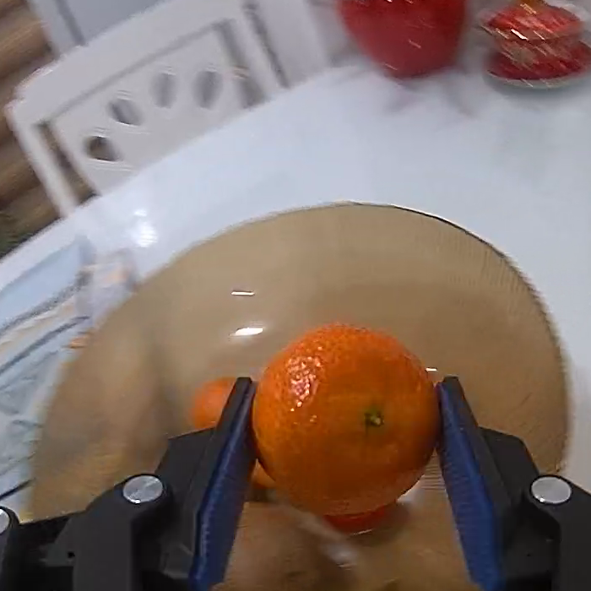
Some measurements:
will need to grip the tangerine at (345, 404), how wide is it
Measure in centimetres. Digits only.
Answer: 3.9
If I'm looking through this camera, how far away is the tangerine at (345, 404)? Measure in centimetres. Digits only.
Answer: 9.9
